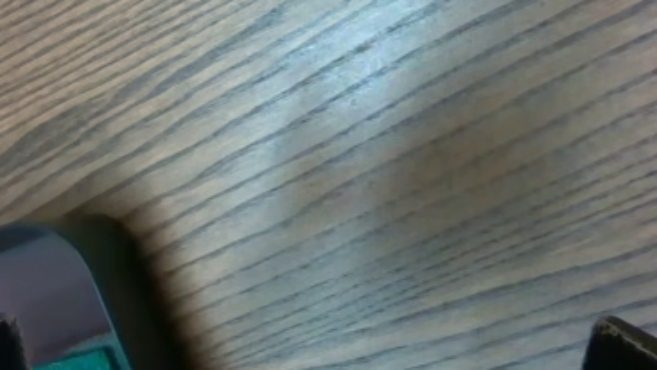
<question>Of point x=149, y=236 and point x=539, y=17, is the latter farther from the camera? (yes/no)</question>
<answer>no</answer>
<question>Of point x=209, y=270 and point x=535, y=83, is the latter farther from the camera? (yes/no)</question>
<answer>no</answer>
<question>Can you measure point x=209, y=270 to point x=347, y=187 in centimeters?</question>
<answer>about 6.3 centimeters</answer>
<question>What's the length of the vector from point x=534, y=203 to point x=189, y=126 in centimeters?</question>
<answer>about 12.6 centimeters</answer>
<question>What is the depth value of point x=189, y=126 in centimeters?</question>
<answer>about 21.6 centimeters</answer>
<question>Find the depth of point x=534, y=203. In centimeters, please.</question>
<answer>about 20.4 centimeters</answer>
